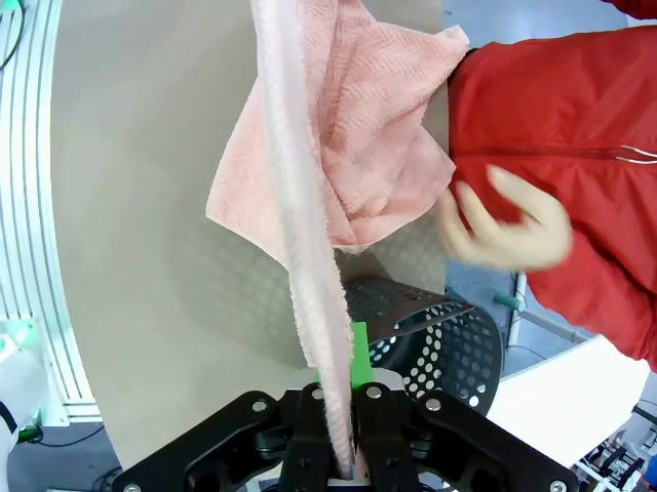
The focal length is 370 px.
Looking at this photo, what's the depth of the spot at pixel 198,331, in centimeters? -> About 50.1 cm.
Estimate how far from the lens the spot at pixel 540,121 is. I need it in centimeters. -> Roughly 39.0 cm.
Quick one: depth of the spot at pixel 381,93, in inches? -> About 19.1 in.
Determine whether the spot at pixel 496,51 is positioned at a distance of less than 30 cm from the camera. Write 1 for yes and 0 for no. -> 0
